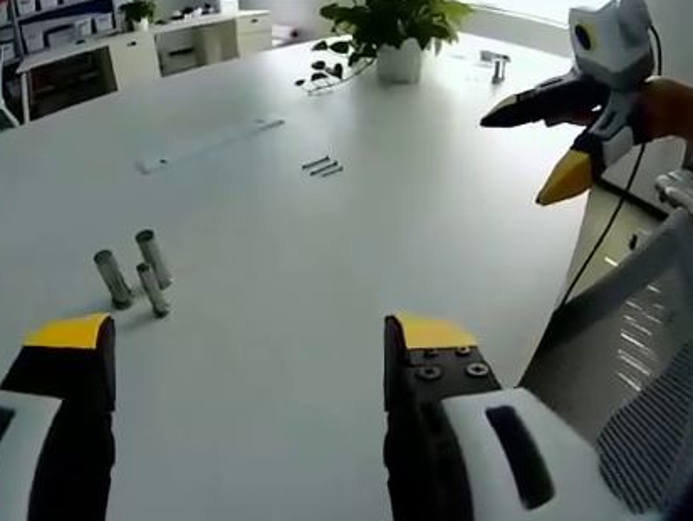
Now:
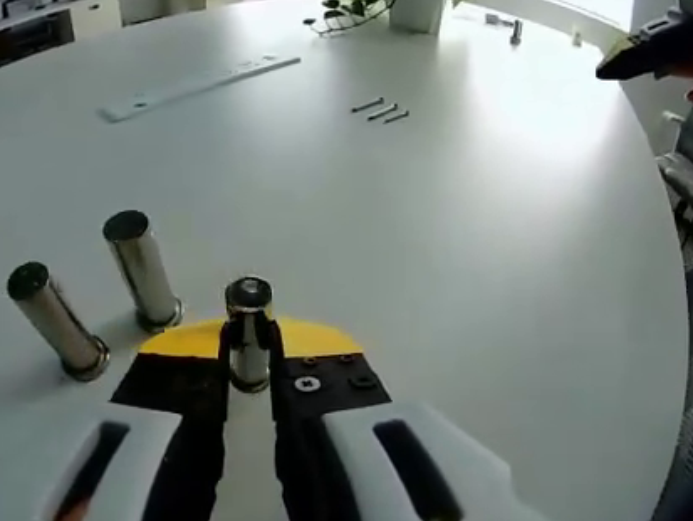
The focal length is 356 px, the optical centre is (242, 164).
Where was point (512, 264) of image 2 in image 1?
[366, 272]
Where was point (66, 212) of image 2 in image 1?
[114, 231]
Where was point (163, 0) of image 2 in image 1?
[197, 35]
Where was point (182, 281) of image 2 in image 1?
[173, 267]
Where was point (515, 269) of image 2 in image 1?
[367, 276]
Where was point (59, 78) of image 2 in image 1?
[104, 131]
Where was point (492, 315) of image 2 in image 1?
[335, 298]
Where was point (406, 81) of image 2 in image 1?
[359, 138]
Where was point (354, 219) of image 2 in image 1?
[272, 240]
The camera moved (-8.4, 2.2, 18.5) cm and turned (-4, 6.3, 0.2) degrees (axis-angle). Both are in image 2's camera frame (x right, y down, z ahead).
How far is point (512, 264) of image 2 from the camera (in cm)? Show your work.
Match in image 1: (366, 272)
Lens distortion: too large to triangulate
Estimated depth ≈ 17.3 cm
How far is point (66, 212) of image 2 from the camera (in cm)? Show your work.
Match in image 1: (114, 231)
Lens distortion: too large to triangulate
Estimated depth ≈ 24.5 cm
